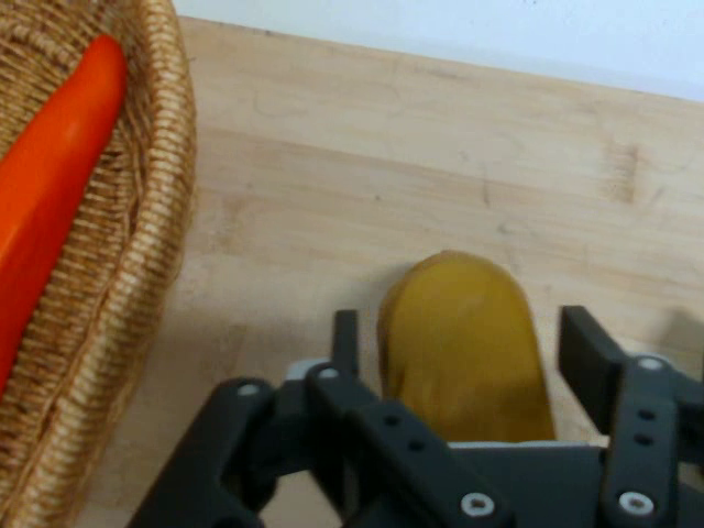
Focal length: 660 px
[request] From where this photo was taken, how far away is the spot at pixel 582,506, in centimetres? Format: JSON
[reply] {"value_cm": 10.1}
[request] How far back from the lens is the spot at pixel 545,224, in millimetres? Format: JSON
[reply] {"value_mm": 246}
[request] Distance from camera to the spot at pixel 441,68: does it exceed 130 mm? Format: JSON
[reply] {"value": true}
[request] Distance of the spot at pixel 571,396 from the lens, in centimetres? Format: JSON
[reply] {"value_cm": 23.2}
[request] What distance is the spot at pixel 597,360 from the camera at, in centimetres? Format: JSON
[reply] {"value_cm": 15.7}
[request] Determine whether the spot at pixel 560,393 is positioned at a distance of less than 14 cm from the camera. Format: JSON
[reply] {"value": false}
